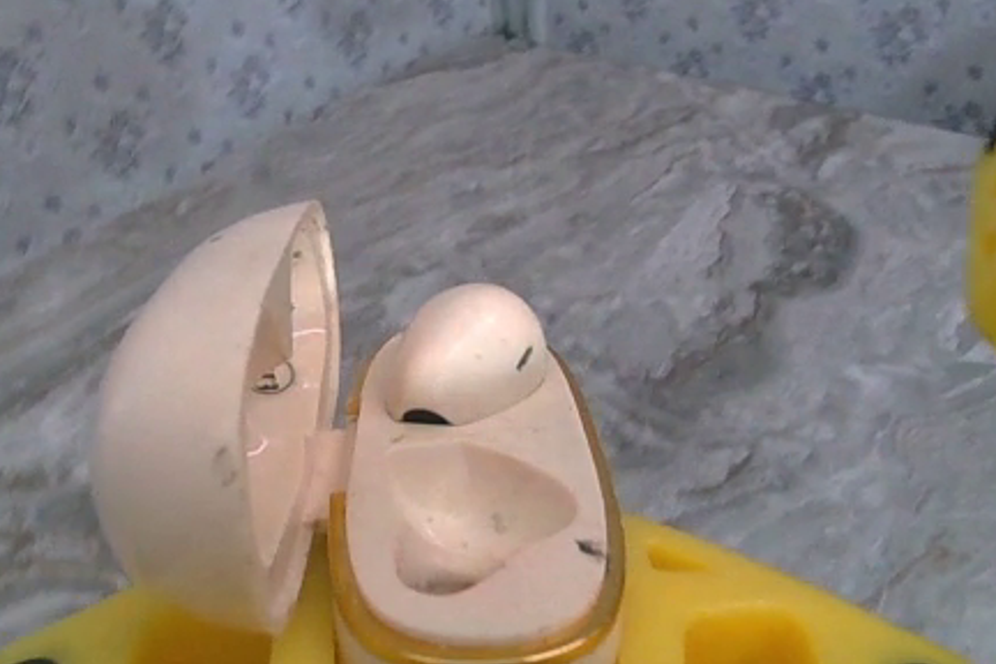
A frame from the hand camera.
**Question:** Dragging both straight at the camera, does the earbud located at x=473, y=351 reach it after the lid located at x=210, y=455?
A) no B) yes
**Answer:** B

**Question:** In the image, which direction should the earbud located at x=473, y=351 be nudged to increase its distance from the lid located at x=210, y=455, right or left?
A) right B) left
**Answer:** A

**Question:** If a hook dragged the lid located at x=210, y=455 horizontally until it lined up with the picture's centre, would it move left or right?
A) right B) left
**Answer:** A

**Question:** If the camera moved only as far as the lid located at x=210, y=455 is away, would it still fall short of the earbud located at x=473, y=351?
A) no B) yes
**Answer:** B

